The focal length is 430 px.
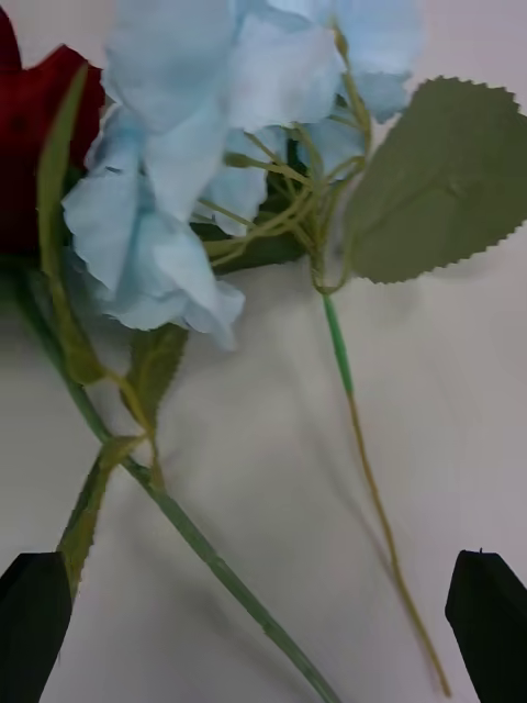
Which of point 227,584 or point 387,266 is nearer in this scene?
point 227,584

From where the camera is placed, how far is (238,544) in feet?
0.57

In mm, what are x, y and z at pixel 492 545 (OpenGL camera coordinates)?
(123, -103, -227)

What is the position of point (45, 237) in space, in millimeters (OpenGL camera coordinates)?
(-47, 25, -94)

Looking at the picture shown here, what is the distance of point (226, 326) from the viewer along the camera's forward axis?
11.2 centimetres

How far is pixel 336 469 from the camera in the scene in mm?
195

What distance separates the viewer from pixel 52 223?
96 millimetres

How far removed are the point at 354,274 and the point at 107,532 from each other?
0.15 metres

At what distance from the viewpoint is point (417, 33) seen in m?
0.14

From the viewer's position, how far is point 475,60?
0.27m

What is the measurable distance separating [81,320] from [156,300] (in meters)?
0.06

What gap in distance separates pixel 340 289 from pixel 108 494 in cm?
13.5

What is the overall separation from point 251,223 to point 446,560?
0.623 feet

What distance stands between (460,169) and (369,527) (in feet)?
0.54

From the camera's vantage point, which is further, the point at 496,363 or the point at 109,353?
the point at 496,363

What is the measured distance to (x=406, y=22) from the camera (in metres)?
0.13

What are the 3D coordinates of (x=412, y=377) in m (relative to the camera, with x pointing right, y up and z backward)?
(0.077, -0.013, -0.219)

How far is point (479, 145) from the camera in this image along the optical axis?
17.8 centimetres

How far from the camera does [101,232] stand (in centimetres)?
10.7

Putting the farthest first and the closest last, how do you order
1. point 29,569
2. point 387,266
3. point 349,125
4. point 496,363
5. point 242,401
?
1. point 496,363
2. point 387,266
3. point 242,401
4. point 349,125
5. point 29,569

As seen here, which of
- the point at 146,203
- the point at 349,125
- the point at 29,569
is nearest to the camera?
the point at 29,569

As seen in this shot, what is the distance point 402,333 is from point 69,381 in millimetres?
157

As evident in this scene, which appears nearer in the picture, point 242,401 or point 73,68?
point 73,68
